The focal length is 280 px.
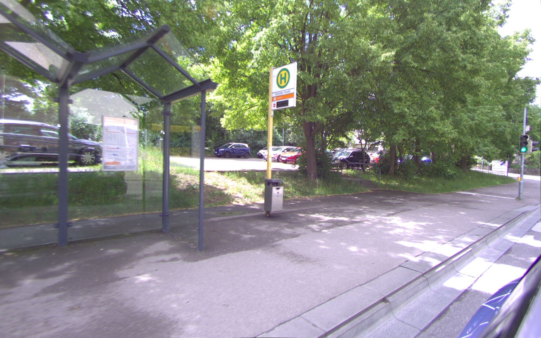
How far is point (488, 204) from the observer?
9774 mm

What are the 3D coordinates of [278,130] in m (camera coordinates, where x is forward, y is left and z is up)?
(44.58, -1.79, 5.36)

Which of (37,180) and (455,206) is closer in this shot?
(37,180)

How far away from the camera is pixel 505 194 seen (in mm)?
14168

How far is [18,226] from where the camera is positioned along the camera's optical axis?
5065 millimetres

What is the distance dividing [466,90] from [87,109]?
12.8 m

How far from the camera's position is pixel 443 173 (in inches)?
895

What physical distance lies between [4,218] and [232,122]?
10.9m

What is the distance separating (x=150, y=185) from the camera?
28.7 ft

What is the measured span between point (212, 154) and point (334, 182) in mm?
18988

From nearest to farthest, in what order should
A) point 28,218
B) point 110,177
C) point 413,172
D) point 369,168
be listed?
point 28,218 → point 110,177 → point 369,168 → point 413,172

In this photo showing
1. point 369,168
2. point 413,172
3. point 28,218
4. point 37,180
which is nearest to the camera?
point 28,218

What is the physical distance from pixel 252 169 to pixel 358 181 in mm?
5669

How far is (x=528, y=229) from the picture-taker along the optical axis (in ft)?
22.5

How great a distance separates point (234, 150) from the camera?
29.6 meters

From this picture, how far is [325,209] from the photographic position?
7696mm

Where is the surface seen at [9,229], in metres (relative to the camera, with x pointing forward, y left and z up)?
(4.96, 4.56, -1.08)

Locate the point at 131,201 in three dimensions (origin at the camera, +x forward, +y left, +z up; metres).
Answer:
(7.44, 3.61, -0.90)

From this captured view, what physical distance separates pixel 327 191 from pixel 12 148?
1198 centimetres

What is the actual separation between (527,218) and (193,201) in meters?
9.77

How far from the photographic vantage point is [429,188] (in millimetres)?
14664

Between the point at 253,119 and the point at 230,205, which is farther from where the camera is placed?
the point at 253,119
